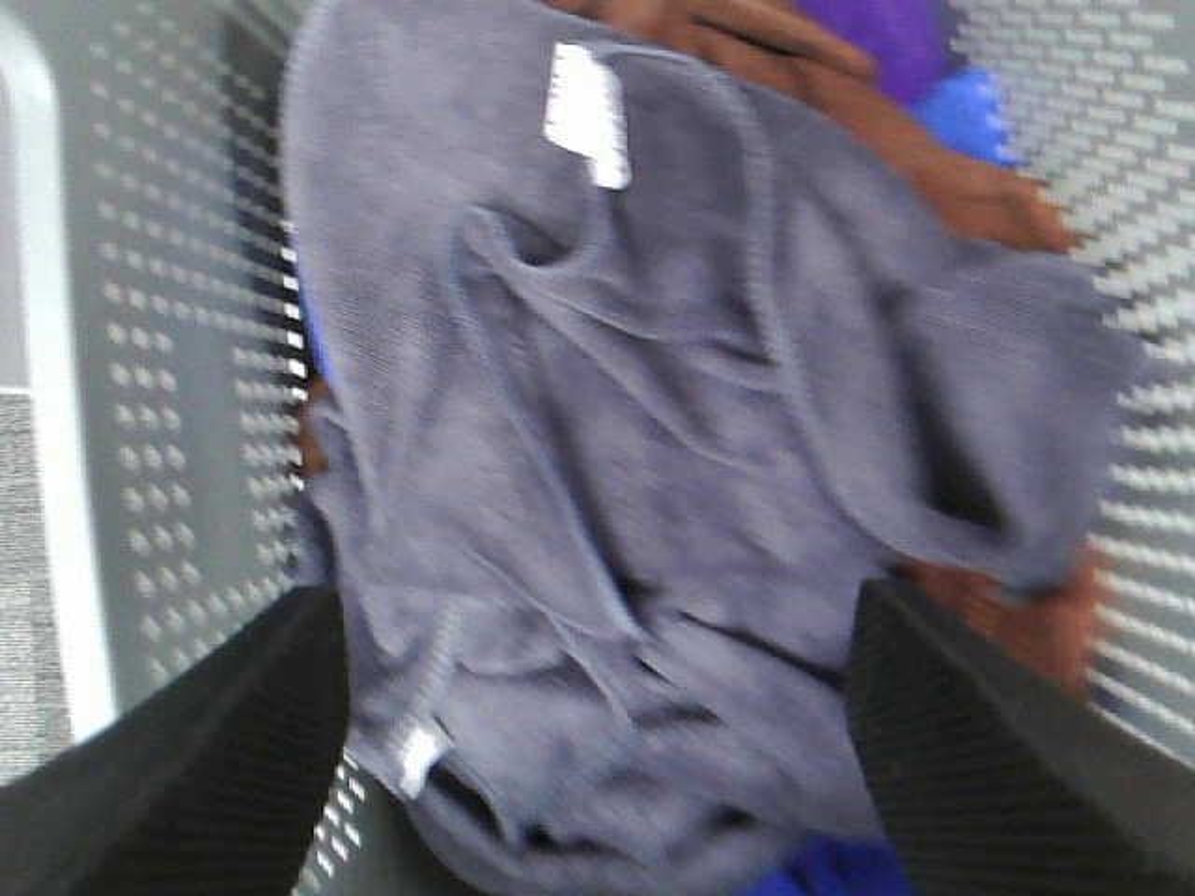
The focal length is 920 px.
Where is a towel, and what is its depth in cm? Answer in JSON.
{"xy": [635, 430], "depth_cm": 28.2}
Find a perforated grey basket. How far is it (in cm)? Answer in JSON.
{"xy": [170, 374], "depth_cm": 25.2}
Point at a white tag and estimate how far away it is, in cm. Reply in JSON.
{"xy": [583, 112], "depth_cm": 23.8}
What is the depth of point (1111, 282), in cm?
24.3
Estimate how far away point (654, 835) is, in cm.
27.7
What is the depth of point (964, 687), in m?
0.091
